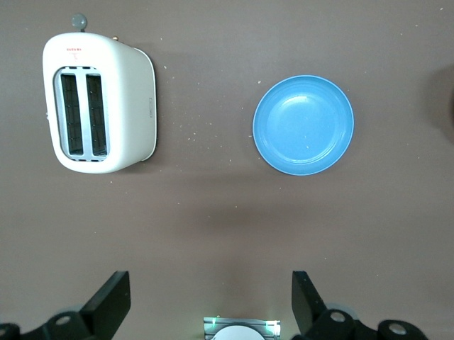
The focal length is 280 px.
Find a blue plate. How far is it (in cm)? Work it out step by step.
Location: (303, 124)
Edge pixels: (253, 125), (353, 125)
Size in the image = 353 - 253 = 100 px
Actual size ≈ 19.7 cm
Distance from the camera = focal length × actual size / size in the image = 280 × 19.7 / 100 = 55.2 cm
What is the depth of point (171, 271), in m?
0.681
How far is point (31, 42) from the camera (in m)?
0.576
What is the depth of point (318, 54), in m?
0.534
